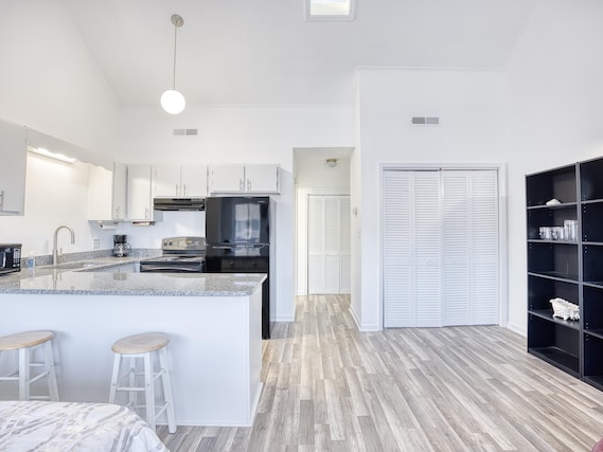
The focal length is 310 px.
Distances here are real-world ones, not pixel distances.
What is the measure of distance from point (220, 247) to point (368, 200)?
1973 mm

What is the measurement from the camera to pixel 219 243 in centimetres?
386

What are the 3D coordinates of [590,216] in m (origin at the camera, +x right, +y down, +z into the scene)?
(2.50, -0.08, 2.57)

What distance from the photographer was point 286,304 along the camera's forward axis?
14.5ft

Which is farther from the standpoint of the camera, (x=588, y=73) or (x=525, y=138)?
(x=525, y=138)

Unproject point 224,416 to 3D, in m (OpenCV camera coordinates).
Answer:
(-0.51, 1.27, 2.05)

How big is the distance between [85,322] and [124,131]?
138 inches

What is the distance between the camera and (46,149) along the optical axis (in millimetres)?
2999

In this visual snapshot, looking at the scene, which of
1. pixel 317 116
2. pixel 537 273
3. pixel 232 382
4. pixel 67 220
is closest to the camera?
pixel 232 382

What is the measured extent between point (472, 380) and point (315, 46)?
13.0 feet

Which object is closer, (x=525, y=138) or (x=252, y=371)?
(x=252, y=371)

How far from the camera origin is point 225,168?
13.9 feet

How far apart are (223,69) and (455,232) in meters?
3.74

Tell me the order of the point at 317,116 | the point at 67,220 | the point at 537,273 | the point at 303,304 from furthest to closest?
the point at 303,304 > the point at 317,116 > the point at 67,220 > the point at 537,273

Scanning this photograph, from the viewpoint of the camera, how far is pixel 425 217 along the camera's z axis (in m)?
3.97

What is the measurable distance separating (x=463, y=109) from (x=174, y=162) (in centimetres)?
412

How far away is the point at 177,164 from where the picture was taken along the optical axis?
4.28 meters

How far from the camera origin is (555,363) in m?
2.81

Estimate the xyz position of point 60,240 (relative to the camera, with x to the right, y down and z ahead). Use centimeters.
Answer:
(-290, 18, 376)

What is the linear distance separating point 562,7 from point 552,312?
3.15 metres

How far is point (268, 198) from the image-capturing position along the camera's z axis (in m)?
3.83

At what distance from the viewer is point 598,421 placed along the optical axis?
1997 mm
